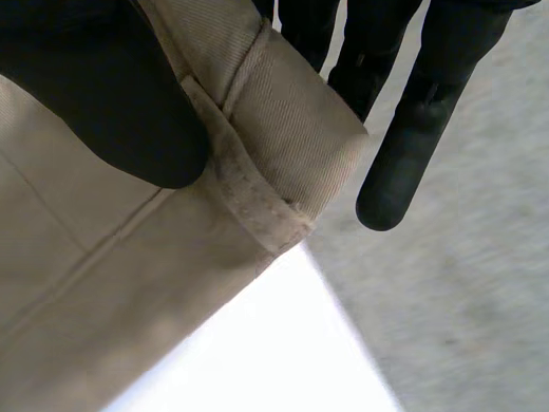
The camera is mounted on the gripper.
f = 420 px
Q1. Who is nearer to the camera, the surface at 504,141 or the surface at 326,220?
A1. the surface at 504,141

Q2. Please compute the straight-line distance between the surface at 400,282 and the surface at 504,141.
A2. approx. 21.8 cm

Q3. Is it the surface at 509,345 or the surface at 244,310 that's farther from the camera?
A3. the surface at 509,345

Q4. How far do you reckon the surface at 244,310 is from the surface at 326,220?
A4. approx. 24.9 cm

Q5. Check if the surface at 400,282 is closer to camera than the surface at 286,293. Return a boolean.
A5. false

